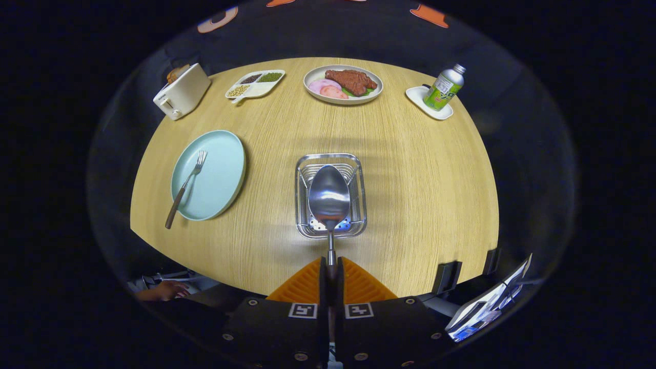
Is a green bottle visible? Return JSON. -> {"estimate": true}
Locate a pale blue plate and estimate the distance from the camera (m). Return JSON. -> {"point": [218, 179], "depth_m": 0.274}
